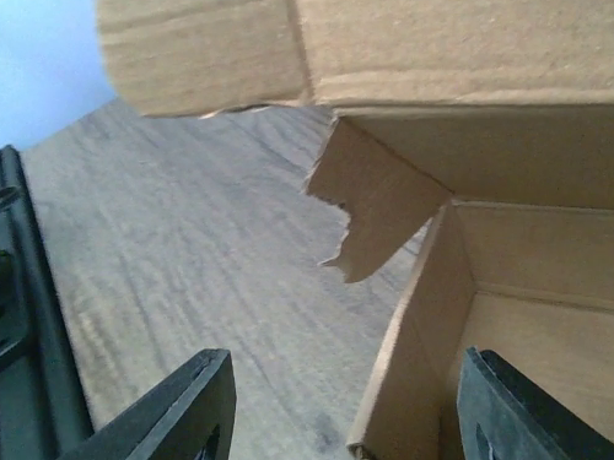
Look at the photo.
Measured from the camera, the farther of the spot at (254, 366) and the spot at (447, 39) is the spot at (254, 366).
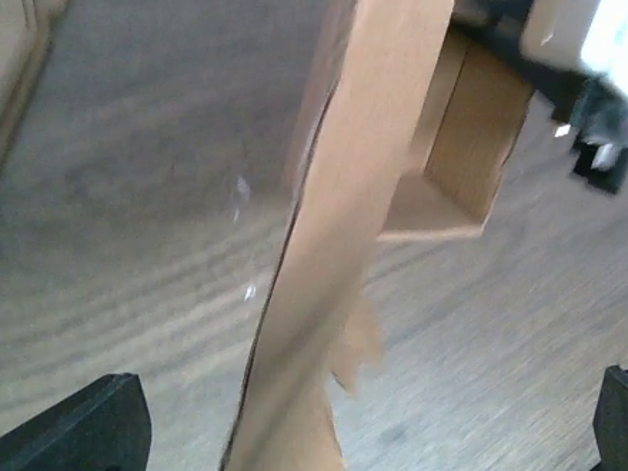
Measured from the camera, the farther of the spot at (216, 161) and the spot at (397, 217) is the spot at (216, 161).
